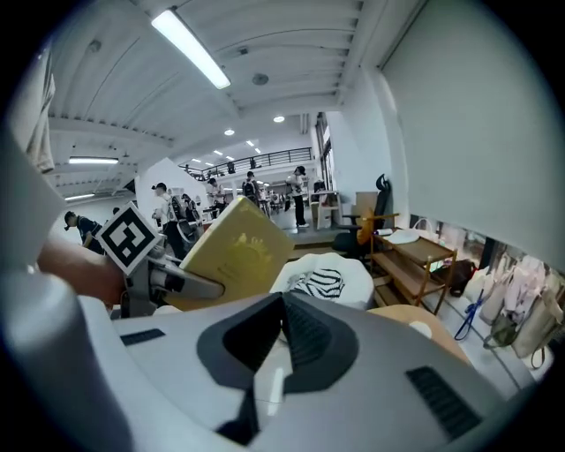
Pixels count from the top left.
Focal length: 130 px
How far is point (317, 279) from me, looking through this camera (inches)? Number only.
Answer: 45.4
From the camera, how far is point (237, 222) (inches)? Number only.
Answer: 9.1
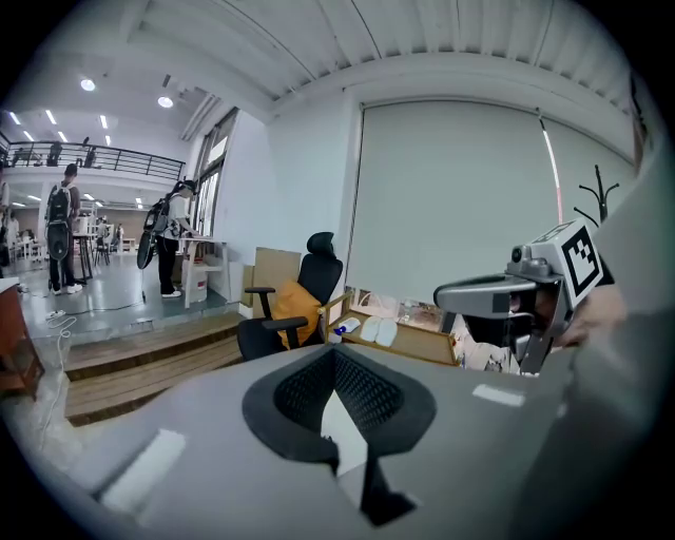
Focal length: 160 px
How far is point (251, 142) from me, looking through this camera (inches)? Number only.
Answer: 70.9
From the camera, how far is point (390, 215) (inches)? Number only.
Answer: 47.1
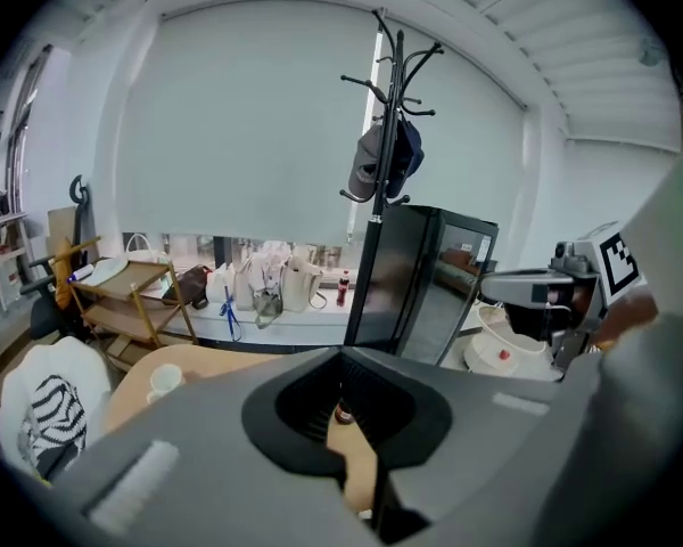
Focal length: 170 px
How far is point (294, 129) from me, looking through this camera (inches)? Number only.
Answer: 29.4
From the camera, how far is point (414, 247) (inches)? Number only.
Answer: 22.7
